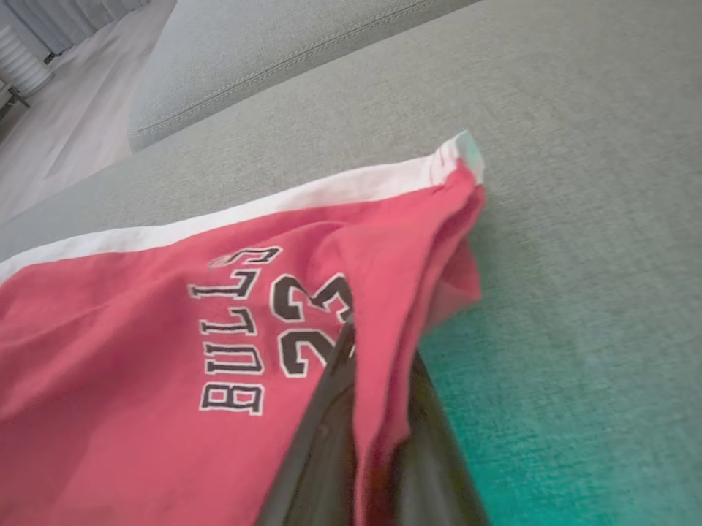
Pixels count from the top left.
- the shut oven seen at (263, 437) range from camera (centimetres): no shut oven visible
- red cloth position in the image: (121, 350)
